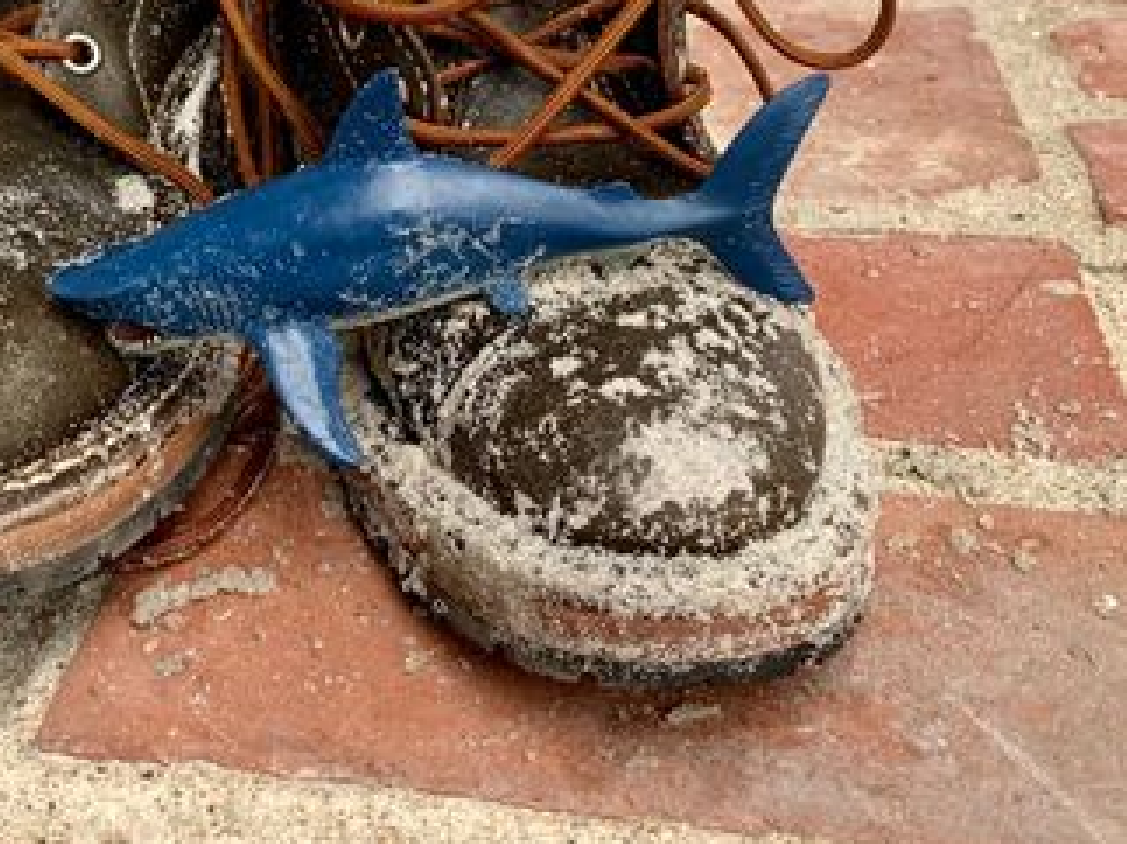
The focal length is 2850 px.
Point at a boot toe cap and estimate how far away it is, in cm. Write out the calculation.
Location: (621, 404)
Edges: (379, 372), (827, 425)
Size in pixels = √((827 - 379)² + (425 - 372)²) = 451 px
True size ≈ 9.2 cm
Distance from the camera = focal length × true size / size in pixels = 2850 × 9.2 / 451 = 58.1 cm
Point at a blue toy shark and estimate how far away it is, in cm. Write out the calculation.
Location: (411, 246)
Edges: (68, 302), (782, 176)
Size in pixels = √((782 - 68)² + (302 - 176)²) = 725 px
True size ≈ 15.2 cm
Distance from the camera = focal length × true size / size in pixels = 2850 × 15.2 / 725 = 59.8 cm
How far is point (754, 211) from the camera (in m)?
0.608
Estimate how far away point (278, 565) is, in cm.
63.1
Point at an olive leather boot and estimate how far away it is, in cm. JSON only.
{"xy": [544, 50], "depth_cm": 63.7}
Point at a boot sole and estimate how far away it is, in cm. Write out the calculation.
Location: (607, 586)
Edges: (369, 537), (866, 593)
Size in pixels = √((866 - 369)² + (593 - 537)²) = 500 px
True size ≈ 10.0 cm
Distance from the camera = focal length × true size / size in pixels = 2850 × 10.0 / 500 = 57.0 cm
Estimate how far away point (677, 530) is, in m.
0.564
